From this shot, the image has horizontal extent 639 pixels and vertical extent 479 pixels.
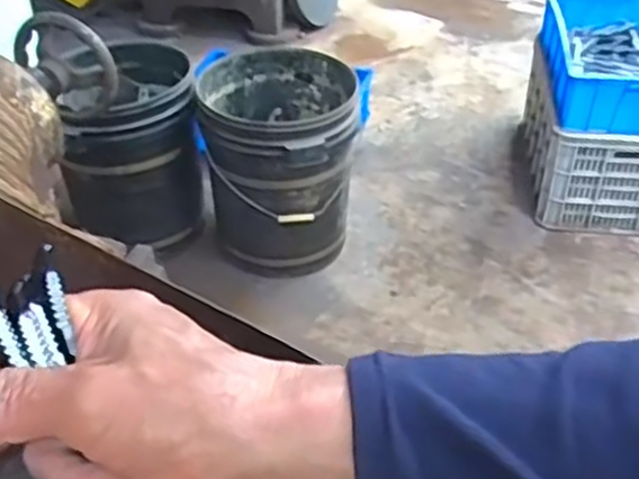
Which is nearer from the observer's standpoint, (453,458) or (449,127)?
(453,458)

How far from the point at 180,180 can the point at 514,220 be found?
878 mm

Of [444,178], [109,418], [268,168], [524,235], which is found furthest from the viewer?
[444,178]

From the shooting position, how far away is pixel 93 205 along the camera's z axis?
1.822 metres

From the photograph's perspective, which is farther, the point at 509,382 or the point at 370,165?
the point at 370,165

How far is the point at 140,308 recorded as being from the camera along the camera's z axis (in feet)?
0.889

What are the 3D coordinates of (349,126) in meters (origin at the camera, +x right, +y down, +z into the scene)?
(0.065, -0.246, 1.676)

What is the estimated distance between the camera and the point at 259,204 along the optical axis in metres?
1.738

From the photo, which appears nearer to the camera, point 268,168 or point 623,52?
point 268,168

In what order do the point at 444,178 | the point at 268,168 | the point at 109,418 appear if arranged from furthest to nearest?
the point at 444,178, the point at 268,168, the point at 109,418

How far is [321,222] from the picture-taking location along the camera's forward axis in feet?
6.109

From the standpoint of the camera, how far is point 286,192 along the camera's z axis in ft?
5.592

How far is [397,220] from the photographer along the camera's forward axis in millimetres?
2098

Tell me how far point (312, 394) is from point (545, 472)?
0.260ft

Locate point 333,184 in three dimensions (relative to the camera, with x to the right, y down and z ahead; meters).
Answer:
(0.031, -0.121, 1.702)

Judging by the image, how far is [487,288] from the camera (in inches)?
71.66

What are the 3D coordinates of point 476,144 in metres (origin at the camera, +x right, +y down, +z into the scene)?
(0.477, -0.289, 2.352)

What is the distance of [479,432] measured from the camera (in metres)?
0.249

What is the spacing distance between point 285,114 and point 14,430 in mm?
1764

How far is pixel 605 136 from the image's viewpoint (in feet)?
6.025

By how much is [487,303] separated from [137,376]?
160.2 centimetres

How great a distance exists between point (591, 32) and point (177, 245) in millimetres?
1273

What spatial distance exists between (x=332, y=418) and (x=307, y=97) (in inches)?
68.68
